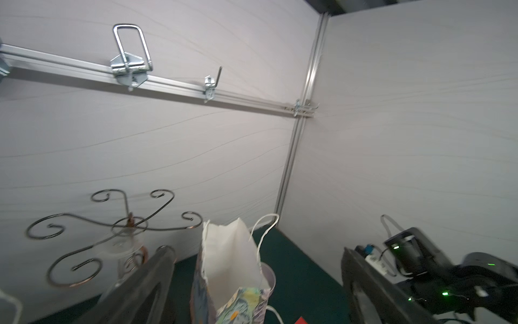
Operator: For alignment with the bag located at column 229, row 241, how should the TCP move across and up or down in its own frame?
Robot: The gripper should go 72 mm left and 324 mm down.
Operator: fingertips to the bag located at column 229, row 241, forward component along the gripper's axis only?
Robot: About 278 mm.
